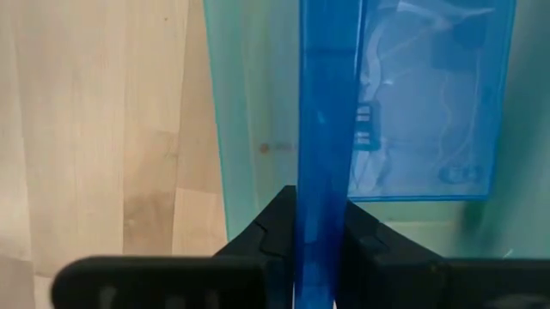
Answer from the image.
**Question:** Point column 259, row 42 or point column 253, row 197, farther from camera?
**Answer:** point column 253, row 197

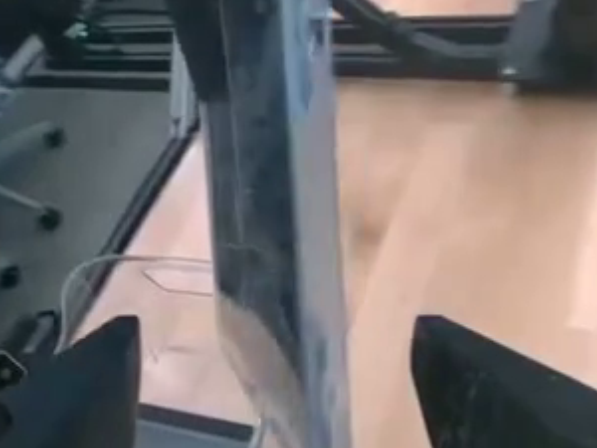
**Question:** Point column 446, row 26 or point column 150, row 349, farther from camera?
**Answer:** point column 446, row 26

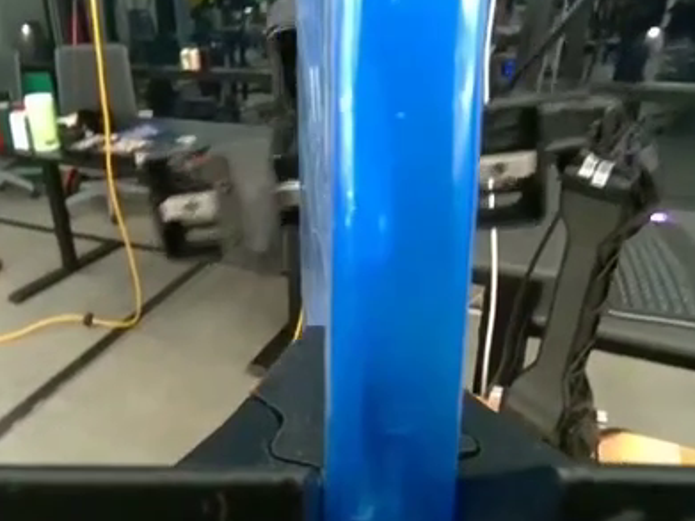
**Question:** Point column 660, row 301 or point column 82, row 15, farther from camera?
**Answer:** point column 82, row 15

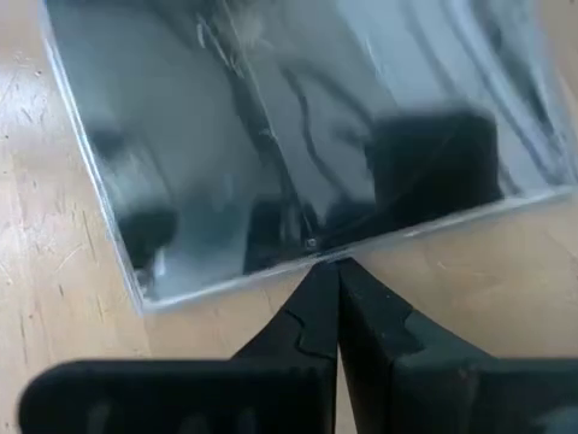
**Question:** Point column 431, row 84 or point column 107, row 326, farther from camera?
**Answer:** point column 107, row 326

